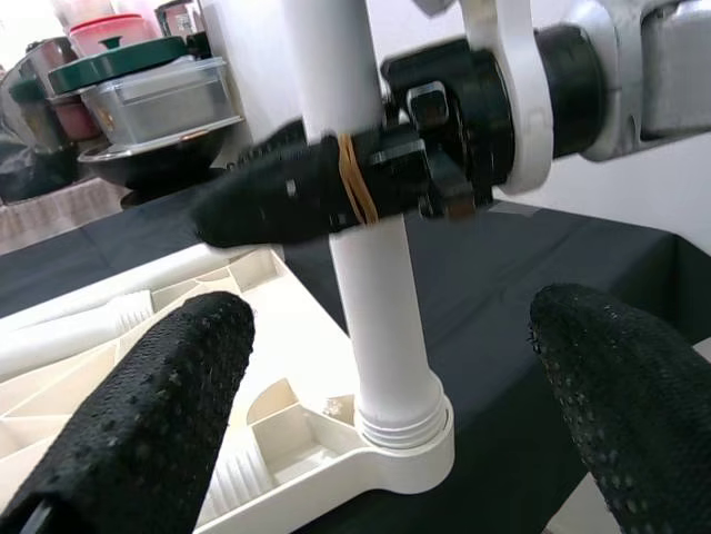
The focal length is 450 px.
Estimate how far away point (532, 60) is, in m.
0.140
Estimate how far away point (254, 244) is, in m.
0.149
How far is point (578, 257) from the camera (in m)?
0.415
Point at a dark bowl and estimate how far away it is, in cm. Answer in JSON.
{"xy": [173, 166], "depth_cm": 92.3}
